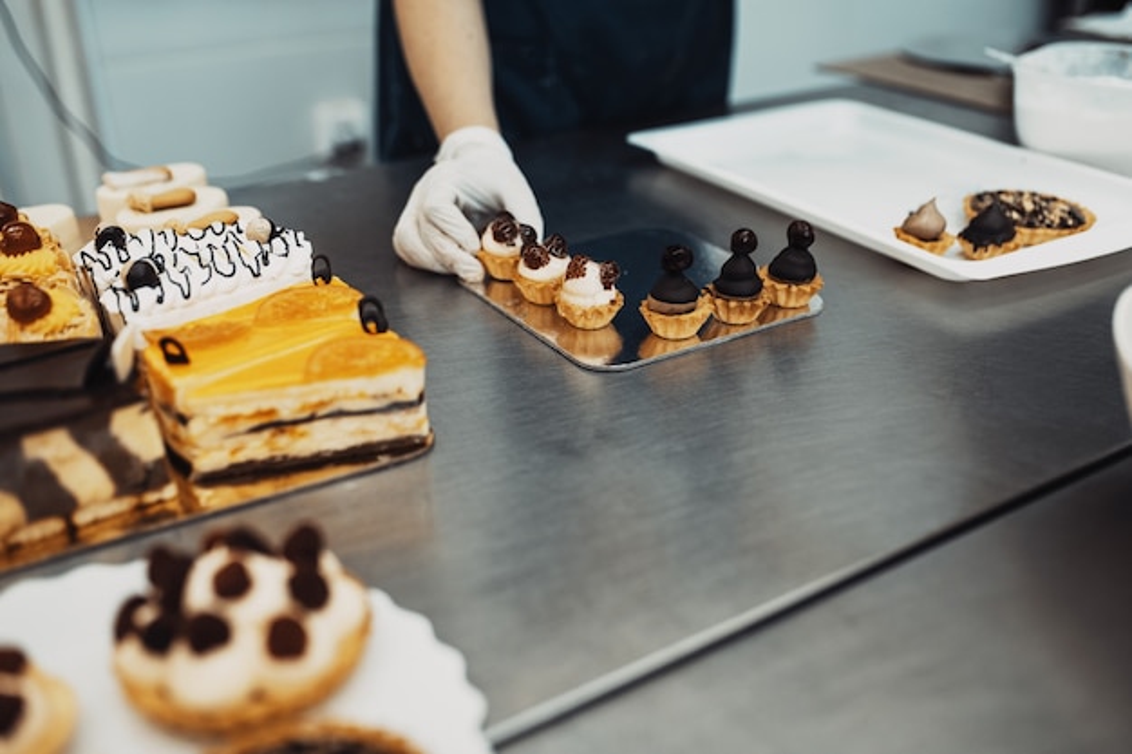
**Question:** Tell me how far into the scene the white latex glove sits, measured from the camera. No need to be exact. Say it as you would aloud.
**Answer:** Forty-six inches.

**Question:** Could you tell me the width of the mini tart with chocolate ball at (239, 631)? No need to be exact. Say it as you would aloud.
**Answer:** Three inches.

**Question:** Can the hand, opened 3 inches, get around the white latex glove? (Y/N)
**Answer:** N.

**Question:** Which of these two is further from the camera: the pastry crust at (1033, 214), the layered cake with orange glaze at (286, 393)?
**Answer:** The pastry crust.

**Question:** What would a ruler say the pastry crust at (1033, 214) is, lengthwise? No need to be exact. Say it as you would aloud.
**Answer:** Four inches.

